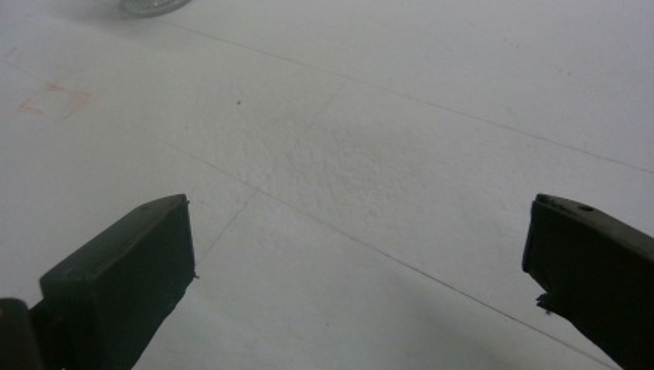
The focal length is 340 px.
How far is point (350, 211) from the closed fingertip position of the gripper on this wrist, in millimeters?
46

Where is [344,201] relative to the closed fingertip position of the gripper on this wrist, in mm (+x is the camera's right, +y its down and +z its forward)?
(0, 1, 49)

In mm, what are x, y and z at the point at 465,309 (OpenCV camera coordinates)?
(54, 48, 130)

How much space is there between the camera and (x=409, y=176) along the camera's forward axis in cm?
16.5

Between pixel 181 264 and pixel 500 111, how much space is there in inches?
6.87

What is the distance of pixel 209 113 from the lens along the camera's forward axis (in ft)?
0.671

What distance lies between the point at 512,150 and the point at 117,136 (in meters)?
0.223

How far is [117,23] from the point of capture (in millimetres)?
276

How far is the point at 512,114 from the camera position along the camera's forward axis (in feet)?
0.590

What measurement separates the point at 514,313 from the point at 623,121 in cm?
12.3

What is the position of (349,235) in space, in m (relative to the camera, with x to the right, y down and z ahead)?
(0.010, 0.023, 0.151)

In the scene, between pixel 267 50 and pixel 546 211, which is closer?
pixel 546 211

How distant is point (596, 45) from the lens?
203mm

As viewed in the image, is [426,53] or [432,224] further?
[426,53]

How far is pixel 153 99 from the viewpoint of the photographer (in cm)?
21.7

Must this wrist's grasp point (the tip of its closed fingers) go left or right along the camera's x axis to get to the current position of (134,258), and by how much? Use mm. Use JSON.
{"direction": "left", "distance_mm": 46}

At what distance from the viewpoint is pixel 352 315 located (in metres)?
0.133

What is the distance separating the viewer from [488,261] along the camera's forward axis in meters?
0.139

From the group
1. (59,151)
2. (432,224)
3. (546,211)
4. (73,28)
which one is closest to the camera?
(546,211)

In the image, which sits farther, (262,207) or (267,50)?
(267,50)

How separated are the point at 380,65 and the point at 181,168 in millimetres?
135

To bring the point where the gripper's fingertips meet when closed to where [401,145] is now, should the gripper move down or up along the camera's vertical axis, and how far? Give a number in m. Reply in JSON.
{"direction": "up", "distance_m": 0.027}

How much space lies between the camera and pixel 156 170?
18.4 centimetres

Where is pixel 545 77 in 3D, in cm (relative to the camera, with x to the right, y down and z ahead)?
(12.7, -6.2, 19.2)

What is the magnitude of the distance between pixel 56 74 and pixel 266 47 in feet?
0.514

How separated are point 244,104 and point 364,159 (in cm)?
8.5

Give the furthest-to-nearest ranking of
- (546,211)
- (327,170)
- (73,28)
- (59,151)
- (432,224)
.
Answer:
(73,28), (59,151), (327,170), (432,224), (546,211)
